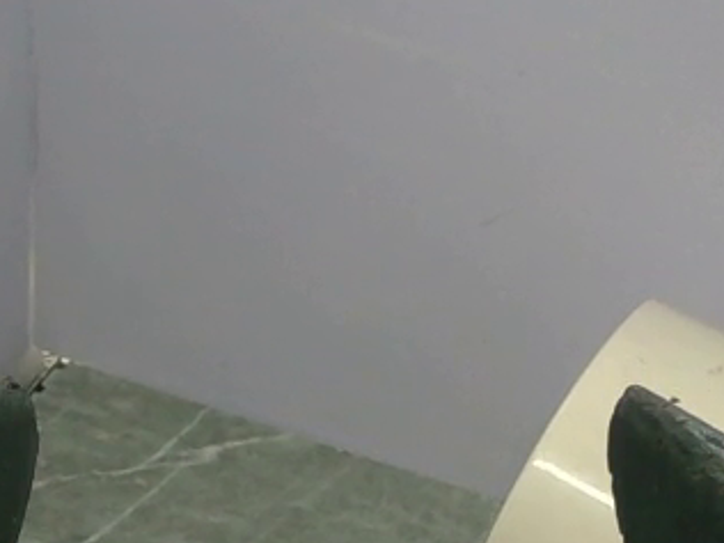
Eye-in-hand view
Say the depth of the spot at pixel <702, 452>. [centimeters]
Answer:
Looks like 11.4 cm.
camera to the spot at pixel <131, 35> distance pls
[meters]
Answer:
0.629 m, roughly.
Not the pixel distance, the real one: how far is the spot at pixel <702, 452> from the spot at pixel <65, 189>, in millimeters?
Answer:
Just about 644 mm.
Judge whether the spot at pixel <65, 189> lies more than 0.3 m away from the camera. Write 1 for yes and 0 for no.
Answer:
1
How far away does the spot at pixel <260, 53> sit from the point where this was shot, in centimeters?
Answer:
Depth: 61.4 cm.
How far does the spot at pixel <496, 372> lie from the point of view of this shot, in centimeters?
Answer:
About 67.9 cm from the camera.
